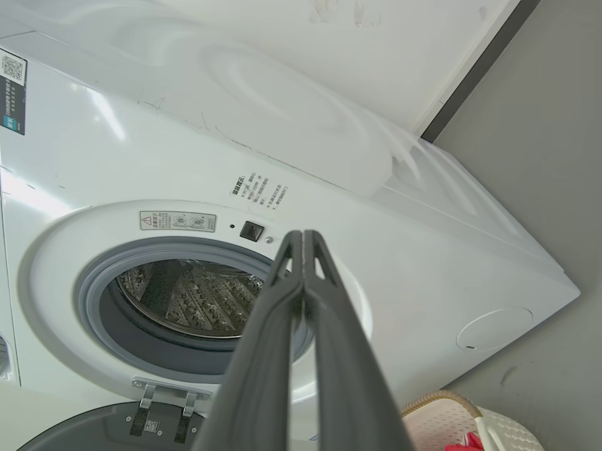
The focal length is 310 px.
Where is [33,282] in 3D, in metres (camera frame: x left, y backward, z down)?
(0.344, -0.386, 0.073)

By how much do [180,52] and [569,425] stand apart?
2.371ft

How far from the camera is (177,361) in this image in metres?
0.55

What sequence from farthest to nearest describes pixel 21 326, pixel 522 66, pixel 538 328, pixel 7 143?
pixel 522 66
pixel 538 328
pixel 21 326
pixel 7 143

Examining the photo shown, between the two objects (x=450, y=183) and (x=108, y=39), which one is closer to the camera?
(x=108, y=39)

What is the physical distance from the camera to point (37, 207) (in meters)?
0.30

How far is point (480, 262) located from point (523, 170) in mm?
368

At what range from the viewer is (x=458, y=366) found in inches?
20.91

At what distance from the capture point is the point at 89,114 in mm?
247

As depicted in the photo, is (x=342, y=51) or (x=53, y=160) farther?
(x=342, y=51)

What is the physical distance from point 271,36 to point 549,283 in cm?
77.6

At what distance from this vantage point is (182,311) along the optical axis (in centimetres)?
71.8

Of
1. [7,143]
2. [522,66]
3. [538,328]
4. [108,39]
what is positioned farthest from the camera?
[522,66]

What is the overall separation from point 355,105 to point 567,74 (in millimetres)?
417

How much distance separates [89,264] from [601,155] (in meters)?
0.77

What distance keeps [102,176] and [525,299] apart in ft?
1.76

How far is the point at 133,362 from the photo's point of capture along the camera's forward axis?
514mm

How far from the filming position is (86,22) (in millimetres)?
323

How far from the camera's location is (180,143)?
0.871ft

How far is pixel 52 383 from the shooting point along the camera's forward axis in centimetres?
52.2

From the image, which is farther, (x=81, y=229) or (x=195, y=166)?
(x=81, y=229)

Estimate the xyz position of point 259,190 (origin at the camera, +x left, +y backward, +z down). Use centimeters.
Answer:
(4.0, -29.7, -3.4)

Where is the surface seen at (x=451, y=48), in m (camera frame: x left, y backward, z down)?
(-0.384, -0.779, -0.454)
